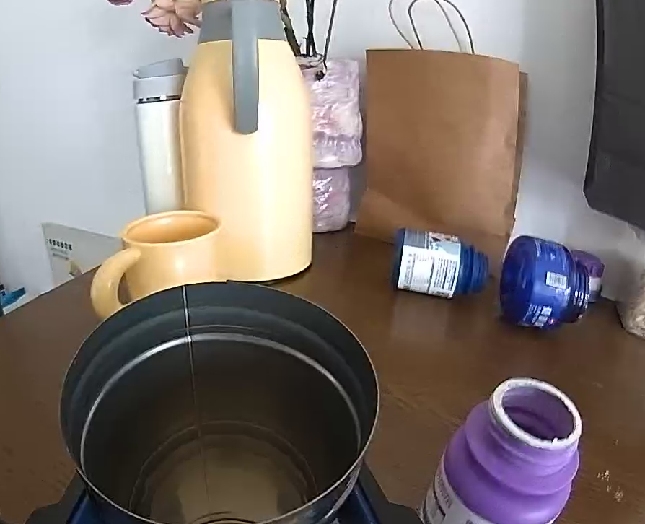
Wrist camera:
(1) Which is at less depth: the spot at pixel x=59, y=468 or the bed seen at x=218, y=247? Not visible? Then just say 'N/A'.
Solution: N/A
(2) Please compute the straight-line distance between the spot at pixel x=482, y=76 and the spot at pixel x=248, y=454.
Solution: 49 cm
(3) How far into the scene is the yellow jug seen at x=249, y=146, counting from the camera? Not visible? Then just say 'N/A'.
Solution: 40 cm
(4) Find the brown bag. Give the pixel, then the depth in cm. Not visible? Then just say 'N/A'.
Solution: x=441, y=146, 52 cm
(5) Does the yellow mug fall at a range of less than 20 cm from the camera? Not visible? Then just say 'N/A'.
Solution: Nope
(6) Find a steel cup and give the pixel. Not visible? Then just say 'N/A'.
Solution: x=221, y=470
